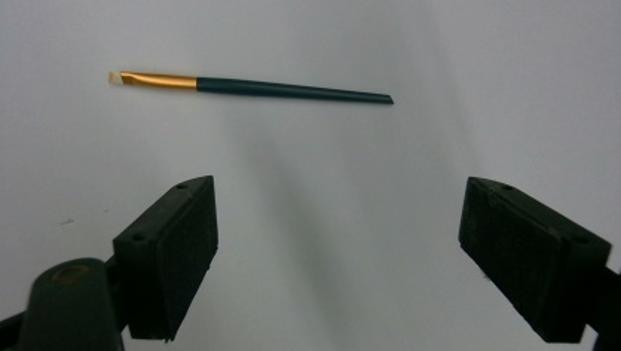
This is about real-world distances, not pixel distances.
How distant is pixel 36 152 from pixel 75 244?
4.9cm

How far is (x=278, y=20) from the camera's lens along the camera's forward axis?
6.65 inches

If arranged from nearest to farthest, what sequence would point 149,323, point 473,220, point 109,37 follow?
point 149,323 → point 473,220 → point 109,37

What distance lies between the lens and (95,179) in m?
0.161

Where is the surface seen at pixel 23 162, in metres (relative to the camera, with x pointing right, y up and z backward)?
(-0.138, 0.006, -0.154)

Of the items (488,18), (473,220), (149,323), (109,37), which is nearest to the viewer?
(149,323)

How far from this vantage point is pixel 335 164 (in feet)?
0.599

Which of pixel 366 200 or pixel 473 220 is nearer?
pixel 473 220

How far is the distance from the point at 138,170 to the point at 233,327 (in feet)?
0.329

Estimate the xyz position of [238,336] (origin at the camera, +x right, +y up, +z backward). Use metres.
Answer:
(-0.041, -0.091, -0.182)

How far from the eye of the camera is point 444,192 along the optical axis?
0.197 meters

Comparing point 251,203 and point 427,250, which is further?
point 427,250

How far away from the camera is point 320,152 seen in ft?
0.592

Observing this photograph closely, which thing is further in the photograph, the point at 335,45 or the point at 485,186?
the point at 335,45

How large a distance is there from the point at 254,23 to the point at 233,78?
0.100ft

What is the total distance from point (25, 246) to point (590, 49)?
34.3 cm

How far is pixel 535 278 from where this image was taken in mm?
70

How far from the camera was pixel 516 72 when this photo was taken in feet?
0.649

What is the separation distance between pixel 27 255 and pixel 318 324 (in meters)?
0.156

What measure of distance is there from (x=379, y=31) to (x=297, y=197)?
0.103 metres

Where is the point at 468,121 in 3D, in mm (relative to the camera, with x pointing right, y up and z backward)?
(96, 33, -195)

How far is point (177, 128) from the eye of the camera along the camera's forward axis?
0.542 ft

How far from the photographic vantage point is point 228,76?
0.548ft
